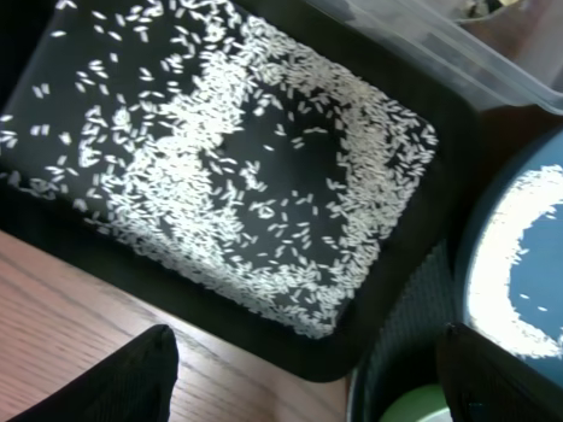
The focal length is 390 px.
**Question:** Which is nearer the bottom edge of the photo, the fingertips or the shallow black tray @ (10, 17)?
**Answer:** The fingertips are nearer the bottom of the photo than the shallow black tray @ (10, 17).

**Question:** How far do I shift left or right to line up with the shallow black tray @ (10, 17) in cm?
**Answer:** It comes to 16.6 cm to the left.

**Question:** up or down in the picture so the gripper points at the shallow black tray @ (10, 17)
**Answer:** Up, in the camera frame.

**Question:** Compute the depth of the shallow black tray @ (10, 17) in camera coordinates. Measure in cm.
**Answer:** The shallow black tray @ (10, 17) sits about 21.5 cm away.

